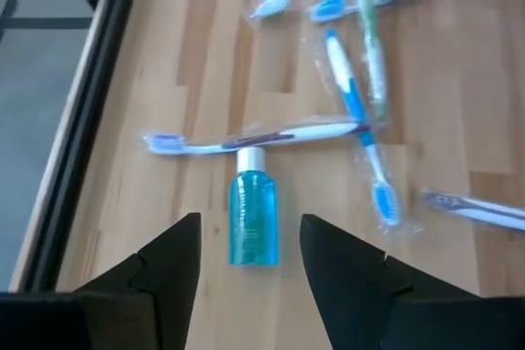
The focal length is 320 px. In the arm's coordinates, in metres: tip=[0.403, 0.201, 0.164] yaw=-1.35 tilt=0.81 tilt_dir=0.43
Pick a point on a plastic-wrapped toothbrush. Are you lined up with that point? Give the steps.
Plastic-wrapped toothbrush: pixel (165, 144)
Going straight down, the gripper lands at: (282, 282)
Offset right in the picture ≈ -0.089 m
Offset up in the picture ≈ 0.114 m
Picture right, in the arm's axes = (cos(yaw), sin(yaw)) = (cos(-1.35), sin(-1.35)) = (0.219, -0.976)
Picture up, in the arm's axes = (-sin(yaw), cos(yaw)) = (0.976, 0.219)
Move = offset right × picture right + offset up × picture up = -0.089 × (0.219, -0.976) + 0.114 × (0.976, 0.219) = (0.092, 0.112) m
New position = tip + move = (0.403, 0.201) + (0.092, 0.112) = (0.495, 0.313) m
Distance to move = √(0.092² + 0.112²) = 0.145 m
Lined up (within 0.02 m)? 0.145 ≥ 0.02, so no
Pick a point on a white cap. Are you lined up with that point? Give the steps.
White cap: pixel (250, 155)
Going straight down, the gripper lands at: (282, 282)
Offset right in the picture ≈ -0.016 m
Offset up in the picture ≈ 0.095 m
Picture right, in the arm's axes = (cos(yaw), sin(yaw)) = (cos(-1.35), sin(-1.35)) = (0.219, -0.976)
Picture up, in the arm's axes = (-sin(yaw), cos(yaw)) = (0.976, 0.219)
Move = offset right × picture right + offset up × picture up = -0.016 × (0.219, -0.976) + 0.095 × (0.976, 0.219) = (0.089, 0.036) m
New position = tip + move = (0.403, 0.201) + (0.089, 0.036) = (0.492, 0.237) m
Distance to move = √(0.089² + 0.036²) = 0.096 m
Lined up (within 0.02 m)? 0.096 ≥ 0.02, so no
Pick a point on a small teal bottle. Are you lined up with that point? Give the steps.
Small teal bottle: pixel (255, 249)
Going straight down, the gripper lands at: (282, 282)
Offset right in the picture ≈ -0.016 m
Offset up in the picture ≈ 0.021 m
Picture right, in the arm's axes = (cos(yaw), sin(yaw)) = (cos(-1.35), sin(-1.35)) = (0.219, -0.976)
Picture up, in the arm's axes = (-sin(yaw), cos(yaw)) = (0.976, 0.219)
Move = offset right × picture right + offset up × picture up = -0.016 × (0.219, -0.976) + 0.021 × (0.976, 0.219) = (0.017, 0.020) m
New position = tip + move = (0.403, 0.201) + (0.017, 0.020) = (0.420, 0.221) m
Distance to move = √(0.017² + 0.020²) = 0.026 m
Lined up (within 0.02 m)? 0.026 ≥ 0.02, so no
